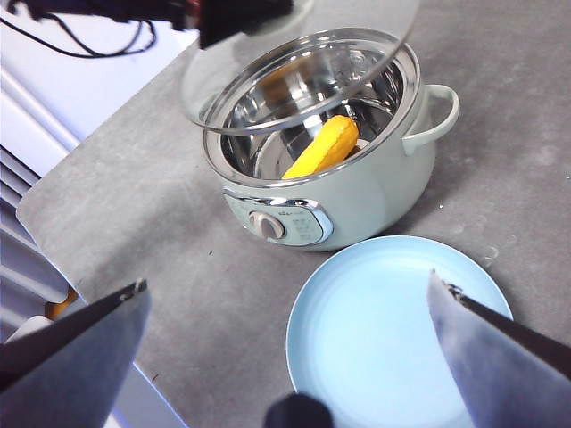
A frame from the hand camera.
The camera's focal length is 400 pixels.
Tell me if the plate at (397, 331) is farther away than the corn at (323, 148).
Nope.
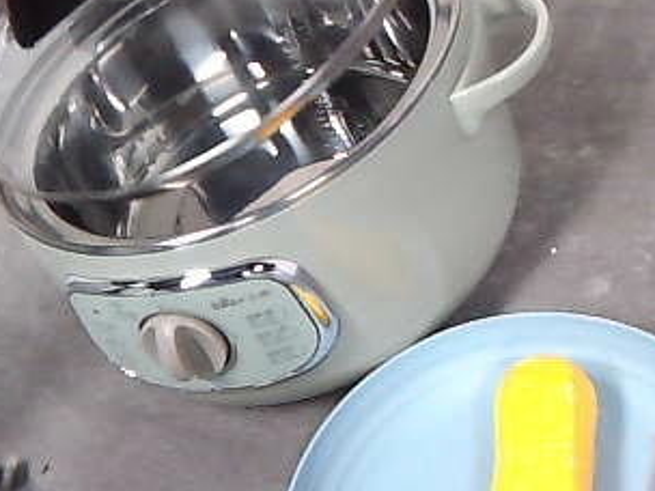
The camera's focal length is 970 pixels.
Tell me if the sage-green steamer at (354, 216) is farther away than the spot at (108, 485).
Nope.
